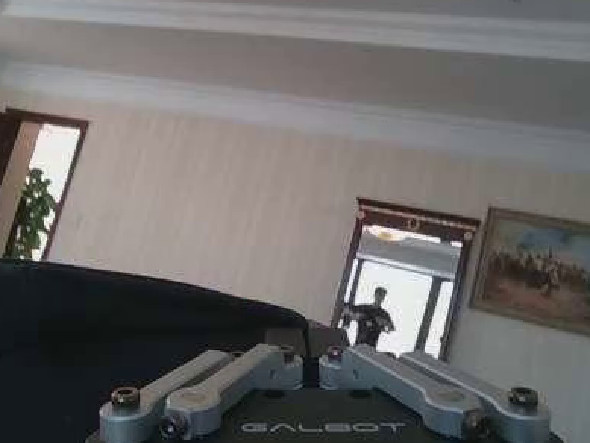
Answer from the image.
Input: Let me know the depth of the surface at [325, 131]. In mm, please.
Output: 3917 millimetres.
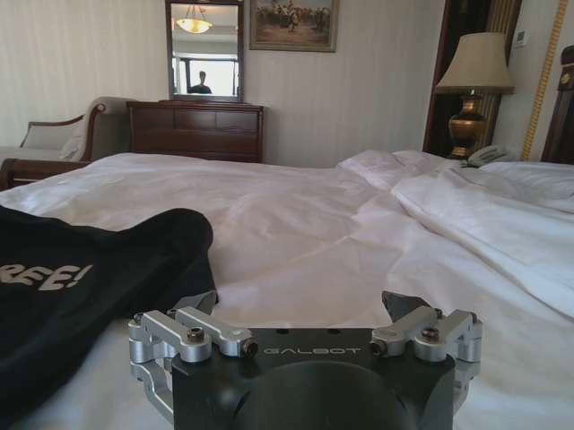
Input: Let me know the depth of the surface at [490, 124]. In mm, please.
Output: 2236 millimetres.
